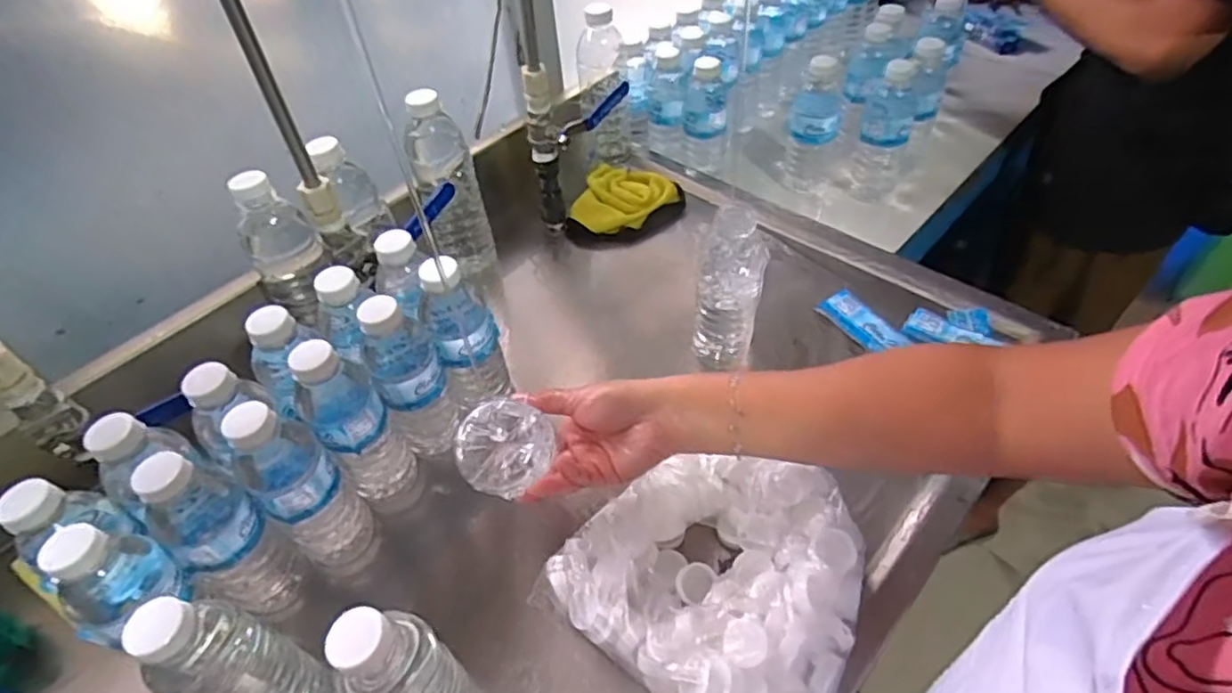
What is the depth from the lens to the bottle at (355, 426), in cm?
53.9
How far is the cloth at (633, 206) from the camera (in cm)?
81.4
